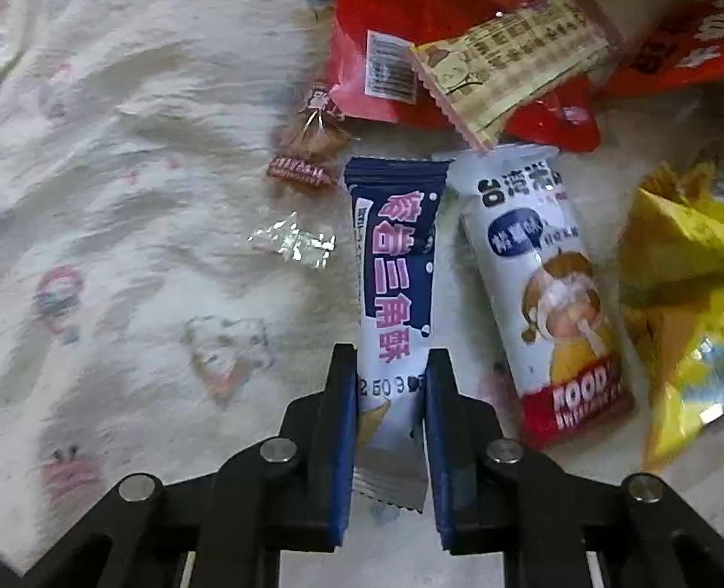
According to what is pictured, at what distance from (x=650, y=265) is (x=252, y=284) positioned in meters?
0.118

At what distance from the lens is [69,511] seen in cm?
12.6

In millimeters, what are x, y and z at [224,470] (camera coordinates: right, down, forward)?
(-24, 31, 75)

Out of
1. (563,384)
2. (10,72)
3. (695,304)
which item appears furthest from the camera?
(10,72)

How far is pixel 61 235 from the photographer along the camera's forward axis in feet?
0.463

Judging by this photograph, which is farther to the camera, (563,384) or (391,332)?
(563,384)

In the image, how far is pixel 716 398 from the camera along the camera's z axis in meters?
0.096

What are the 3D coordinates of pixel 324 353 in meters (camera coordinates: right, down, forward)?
(-0.011, 0.018, 0.142)

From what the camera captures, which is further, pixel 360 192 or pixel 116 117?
pixel 116 117

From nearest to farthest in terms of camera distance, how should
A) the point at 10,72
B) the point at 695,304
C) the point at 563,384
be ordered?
1. the point at 695,304
2. the point at 563,384
3. the point at 10,72

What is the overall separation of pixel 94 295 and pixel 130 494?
0.099 m

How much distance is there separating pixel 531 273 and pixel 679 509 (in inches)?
3.28

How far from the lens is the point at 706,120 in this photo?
0.466ft

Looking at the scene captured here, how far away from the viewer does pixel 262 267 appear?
0.470 feet

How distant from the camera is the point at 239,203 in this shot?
0.466 feet

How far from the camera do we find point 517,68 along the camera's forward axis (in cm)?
12.0

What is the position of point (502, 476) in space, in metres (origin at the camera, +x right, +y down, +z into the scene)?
(0.023, 0.031, 0.072)

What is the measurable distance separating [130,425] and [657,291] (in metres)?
0.173

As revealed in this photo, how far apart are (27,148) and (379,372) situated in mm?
154

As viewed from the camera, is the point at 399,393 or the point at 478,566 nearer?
the point at 399,393

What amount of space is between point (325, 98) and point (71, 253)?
0.343 ft

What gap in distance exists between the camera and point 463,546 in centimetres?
6.6

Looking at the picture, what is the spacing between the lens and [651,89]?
0.118 meters
